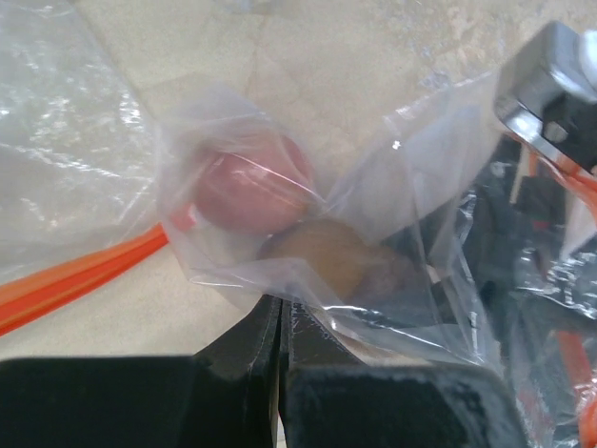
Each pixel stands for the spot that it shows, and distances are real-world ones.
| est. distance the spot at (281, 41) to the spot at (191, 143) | 84 mm |
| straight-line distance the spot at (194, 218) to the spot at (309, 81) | 113 mm |
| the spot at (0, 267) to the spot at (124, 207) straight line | 63 mm |
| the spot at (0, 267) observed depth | 183 mm |
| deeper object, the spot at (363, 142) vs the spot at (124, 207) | the spot at (363, 142) |
